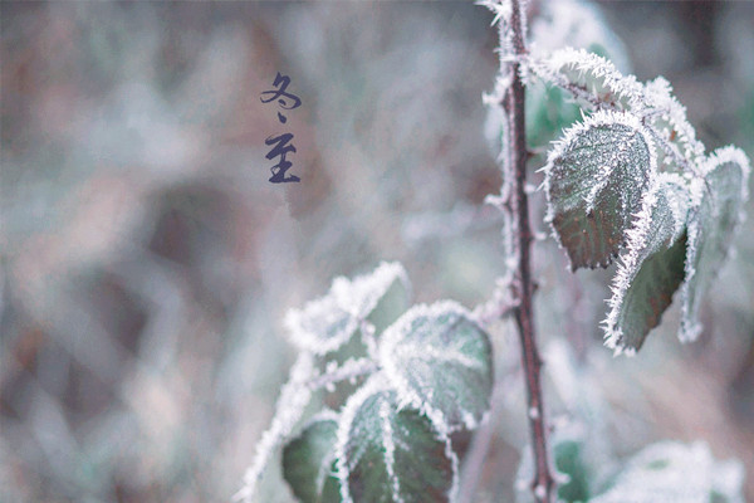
Please compare the surface at (724, 159) and the surface at (333, 320) and say which is nearer to the camera.
A. the surface at (333, 320)
B. the surface at (724, 159)
=> B
Depth estimate for the cluster of leaves located at (637, 194), please.
A. 3.0 cm
B. 12.4 cm
C. 25.1 cm
D. 6.1 cm
=> C
Depth of the surface at (590, 213) from the viewer?
A. 52.7 cm
B. 25.2 cm
=> B
Does the surface at (509, 57) lie beyond 11 cm of the camera?
A. Yes
B. No
=> A
Please estimate how far the cluster of leaves located at (637, 194) lies from the surface at (509, 57).
A. 8.4 cm
B. 14.1 cm
C. 5.0 cm
=> C
